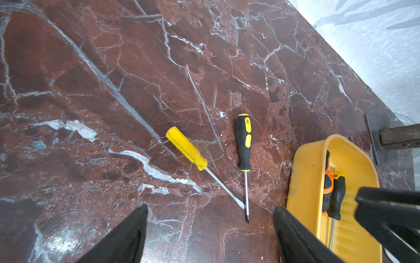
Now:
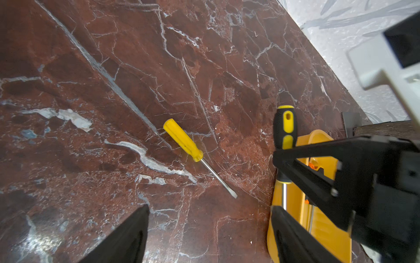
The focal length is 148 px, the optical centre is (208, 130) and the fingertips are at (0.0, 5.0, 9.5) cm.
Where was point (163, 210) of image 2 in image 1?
[166, 221]
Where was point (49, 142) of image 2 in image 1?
[56, 152]
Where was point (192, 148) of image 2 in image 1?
[196, 157]
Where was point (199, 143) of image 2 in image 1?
[204, 151]
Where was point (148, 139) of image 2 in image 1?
[151, 148]
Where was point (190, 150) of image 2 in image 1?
[194, 158]
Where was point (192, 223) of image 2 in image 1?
[196, 234]
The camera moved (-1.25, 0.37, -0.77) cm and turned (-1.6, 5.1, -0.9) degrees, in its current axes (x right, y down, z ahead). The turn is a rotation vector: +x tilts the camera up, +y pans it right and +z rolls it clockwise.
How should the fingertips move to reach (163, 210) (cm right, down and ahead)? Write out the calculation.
Match in image 1: (166, 221)
Lens distortion: small
With the camera's turn undone = (166, 221) rotated by (1.6, -5.1, 0.9) degrees = (151, 217)
Parallax in x = 151 − 163 = -12 px
Pixels from centre = 151 − 208 = -57 px
Depth = (focal length × move right − pixels from centre × move ahead) / parallax = (148 × (-1.25) − (-57) × (-0.77)) / (-12) = (-185 − 43.89) / (-12) = -228.89 / (-12) = 19.1 cm
Right of the camera ≈ -5.9 cm
Down from the camera ≈ 9.7 cm
From the fingertips = (right, down, depth) − fingertips = (-5.9, 9.7, 19.1) − (0.0, 5.0, 9.5) = (-5.9, 4.7, 9.6) cm
Would closing now pinch that exact spot? no
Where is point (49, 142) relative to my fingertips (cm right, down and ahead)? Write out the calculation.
Match in image 1: (56, 152)
Lens distortion: small
With the camera's turn undone = (56, 152) rotated by (1.6, -5.1, 0.9) degrees = (26, 147)
Parallax in x = 26 − 49 = -23 px
Pixels from centre = 26 − 208 = -182 px
Depth = (focal length × move right − pixels from centre × move ahead) / parallax = (148 × (-1.25) − (-182) × (-0.77)) / (-23) = (-185 − 140.14) / (-23) = -325.14 / (-23) = 14.1 cm
Right of the camera ≈ -15.3 cm
Down from the camera ≈ 1.1 cm
From the fingertips = (right, down, depth) − fingertips = (-15.3, 1.1, 14.1) − (0.0, 5.0, 9.5) = (-15.3, -3.9, 4.6) cm
Would closing now pinch that exact spot? no
